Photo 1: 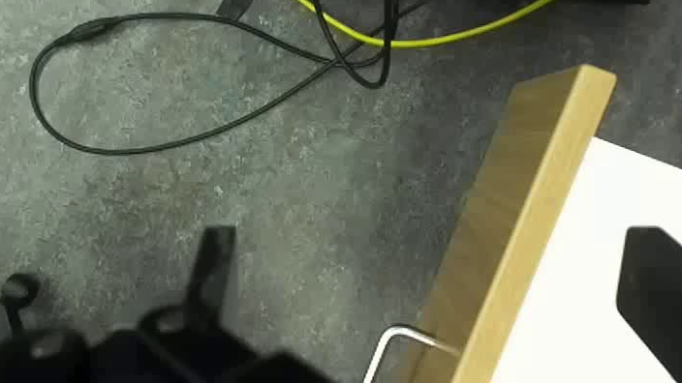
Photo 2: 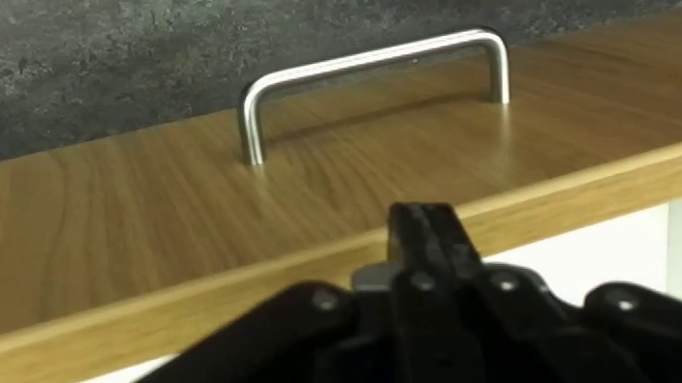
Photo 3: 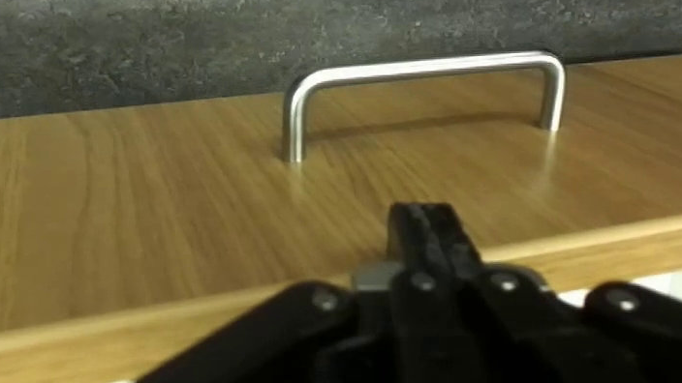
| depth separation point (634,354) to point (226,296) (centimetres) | 5 |
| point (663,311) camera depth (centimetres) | 12 |
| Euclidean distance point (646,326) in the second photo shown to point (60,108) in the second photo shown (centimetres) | 94 |
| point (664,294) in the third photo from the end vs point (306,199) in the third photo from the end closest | point (664,294) in the third photo from the end |
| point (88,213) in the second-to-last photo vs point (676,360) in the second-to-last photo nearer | point (676,360) in the second-to-last photo |
